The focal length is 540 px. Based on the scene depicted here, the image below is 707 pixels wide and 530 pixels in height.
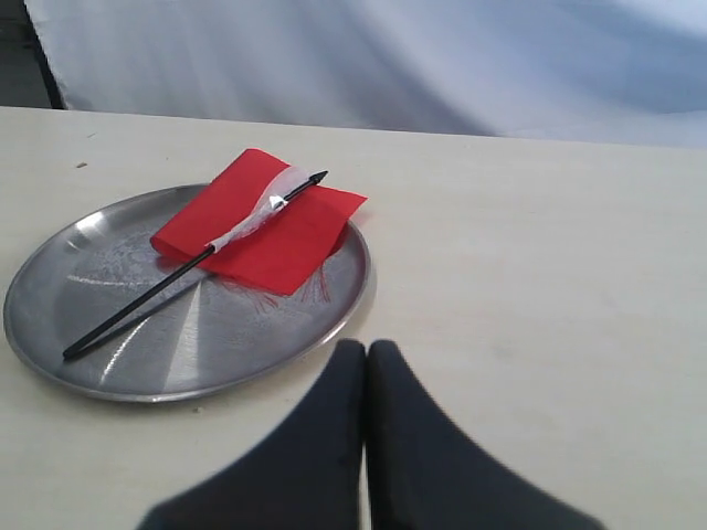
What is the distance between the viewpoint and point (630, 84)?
1.017 m

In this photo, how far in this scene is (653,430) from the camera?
1.029 feet

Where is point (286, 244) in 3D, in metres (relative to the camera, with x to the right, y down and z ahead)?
(-0.054, 0.001, 0.447)

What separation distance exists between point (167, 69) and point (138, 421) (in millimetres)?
923

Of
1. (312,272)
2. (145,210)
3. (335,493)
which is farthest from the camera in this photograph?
(145,210)

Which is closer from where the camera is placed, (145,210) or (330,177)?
(145,210)

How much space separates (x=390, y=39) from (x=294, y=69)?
7.64 inches

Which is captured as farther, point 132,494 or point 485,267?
point 485,267

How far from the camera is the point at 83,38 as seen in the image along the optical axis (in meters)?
1.072

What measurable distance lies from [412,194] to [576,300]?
0.192 m

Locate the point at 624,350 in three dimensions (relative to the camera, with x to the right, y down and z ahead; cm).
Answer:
(18.1, 7.2, 36.5)

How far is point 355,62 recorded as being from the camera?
104.6 centimetres

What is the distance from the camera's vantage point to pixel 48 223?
49.4 centimetres

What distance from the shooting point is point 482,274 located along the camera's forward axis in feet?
1.419

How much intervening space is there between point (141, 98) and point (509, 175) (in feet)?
2.770

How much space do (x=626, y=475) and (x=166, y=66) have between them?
3.465 feet

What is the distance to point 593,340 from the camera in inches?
14.68

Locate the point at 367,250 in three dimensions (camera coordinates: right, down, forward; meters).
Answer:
(0.012, 0.006, 0.436)

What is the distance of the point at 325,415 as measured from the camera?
0.083 meters

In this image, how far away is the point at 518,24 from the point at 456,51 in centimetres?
11.5

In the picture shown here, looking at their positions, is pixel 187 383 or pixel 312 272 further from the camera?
pixel 312 272

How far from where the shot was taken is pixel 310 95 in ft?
3.578

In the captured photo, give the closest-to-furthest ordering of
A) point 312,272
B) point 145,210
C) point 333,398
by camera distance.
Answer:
point 333,398, point 312,272, point 145,210
